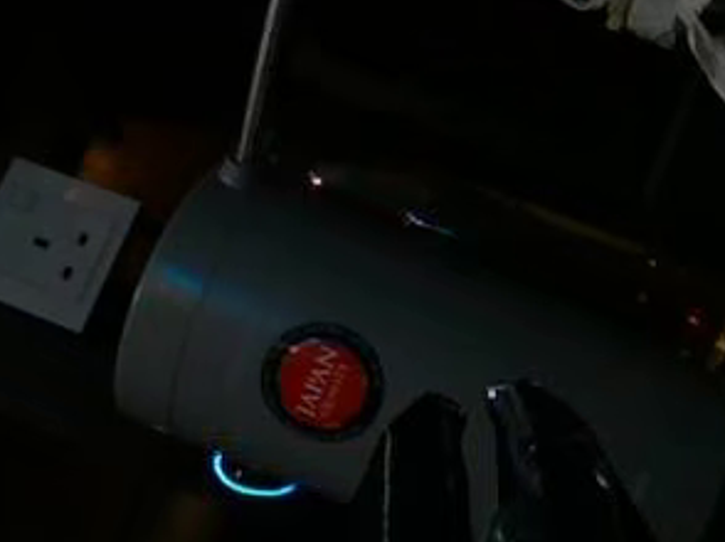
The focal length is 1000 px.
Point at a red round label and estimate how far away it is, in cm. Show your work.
Position in the image: (326, 380)
Opposite edges: (277, 384), (371, 384)
Span in the image = 371 - 277 = 94 px
Actual span: about 3.7 cm
Distance from the camera = focal length * actual span / span in the image = 1000 * 3.7 / 94 = 39.4 cm
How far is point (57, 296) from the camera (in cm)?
55.4
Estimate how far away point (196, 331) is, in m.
0.389
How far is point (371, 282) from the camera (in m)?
0.395
